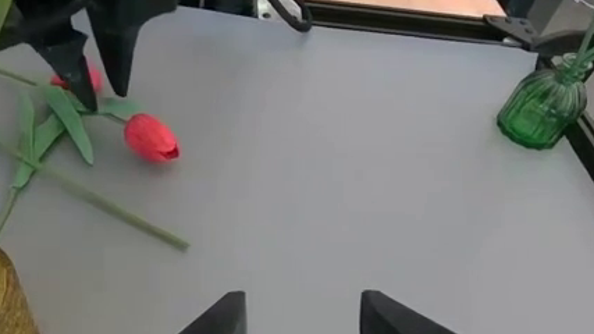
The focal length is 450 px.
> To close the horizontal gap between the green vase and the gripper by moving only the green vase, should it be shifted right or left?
Left.
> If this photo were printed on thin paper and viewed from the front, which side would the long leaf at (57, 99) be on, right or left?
Left.
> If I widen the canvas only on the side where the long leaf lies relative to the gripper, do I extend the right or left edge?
Left.
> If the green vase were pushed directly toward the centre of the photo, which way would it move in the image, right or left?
Left.
